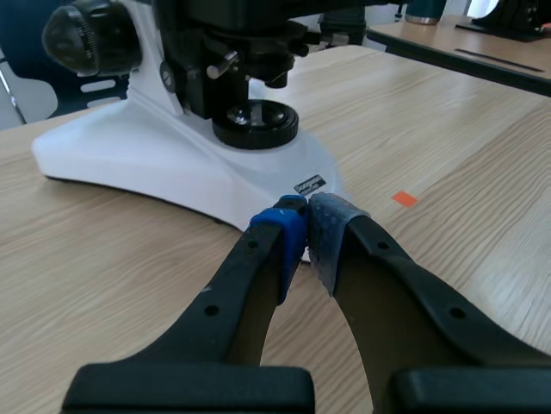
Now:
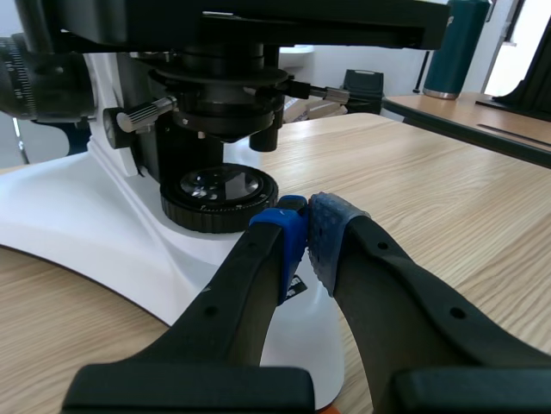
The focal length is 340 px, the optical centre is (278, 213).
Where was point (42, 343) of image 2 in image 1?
[136, 242]
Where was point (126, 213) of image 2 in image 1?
[184, 143]
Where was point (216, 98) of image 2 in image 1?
[257, 50]
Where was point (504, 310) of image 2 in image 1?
[465, 199]
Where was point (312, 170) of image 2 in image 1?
[308, 103]
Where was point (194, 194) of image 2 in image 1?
[238, 123]
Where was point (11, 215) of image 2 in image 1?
[87, 153]
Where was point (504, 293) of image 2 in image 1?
[466, 188]
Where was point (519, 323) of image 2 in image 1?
[475, 207]
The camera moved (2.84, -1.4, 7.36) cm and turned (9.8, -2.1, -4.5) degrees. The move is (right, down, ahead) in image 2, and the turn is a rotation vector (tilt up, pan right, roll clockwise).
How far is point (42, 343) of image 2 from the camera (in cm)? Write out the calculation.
In image 1: (136, 242)
Lens distortion: small
Without the rotation = (136, 242) rotated by (-9.8, 2.1, 4.5) degrees = (143, 290)
Parallax in x = 143 - 42 = 101 px
Pixels from centre = 143 - 278 = -135 px
Depth = (focal length * move right - pixels from centre * move ahead) / parallax = (340 * 2.84 - (-135) * 7.36) / 101 = (965.6 - (-993.6)) / 101 = 1959.2 / 101 = 19.4 cm
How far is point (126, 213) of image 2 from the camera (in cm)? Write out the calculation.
In image 1: (184, 143)
Lens distortion: small
Without the rotation = (184, 143) rotated by (-9.8, 2.1, 4.5) degrees = (203, 196)
Parallax in x = 203 - 126 = 77 px
Pixels from centre = 203 - 278 = -75 px
Depth = (focal length * move right - pixels from centre * move ahead) / parallax = (340 * 2.84 - (-75) * 7.36) / 77 = (965.6 - (-552)) / 77 = 1517.6 / 77 = 19.7 cm
